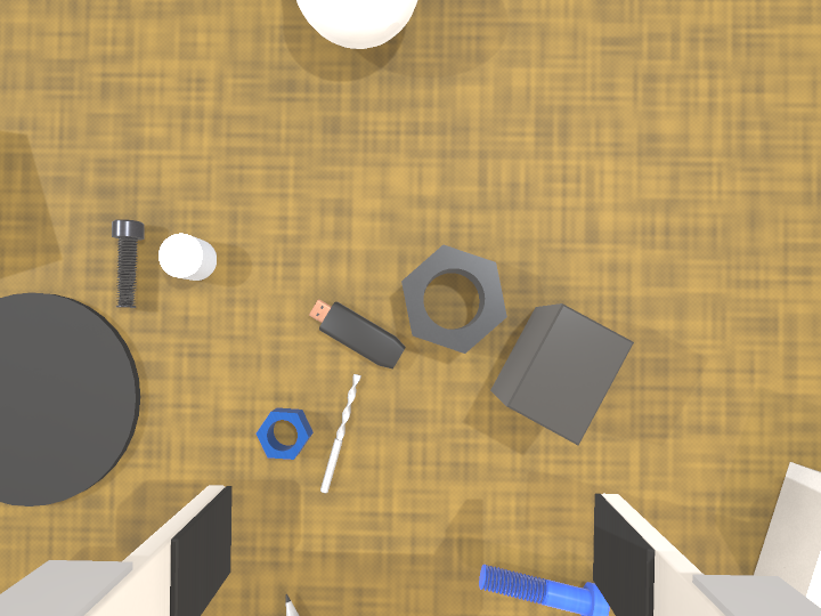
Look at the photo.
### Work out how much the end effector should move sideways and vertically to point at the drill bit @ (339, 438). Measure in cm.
Left 3.2 cm / up 0.1 cm.

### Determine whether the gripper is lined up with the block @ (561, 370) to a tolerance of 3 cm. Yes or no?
No.

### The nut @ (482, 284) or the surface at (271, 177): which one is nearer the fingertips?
The nut @ (482, 284).

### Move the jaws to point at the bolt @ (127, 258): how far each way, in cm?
Left 12.2 cm / up 7.8 cm.

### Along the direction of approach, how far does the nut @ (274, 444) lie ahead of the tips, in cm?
About 8.9 cm.

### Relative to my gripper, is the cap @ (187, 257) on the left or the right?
Left.

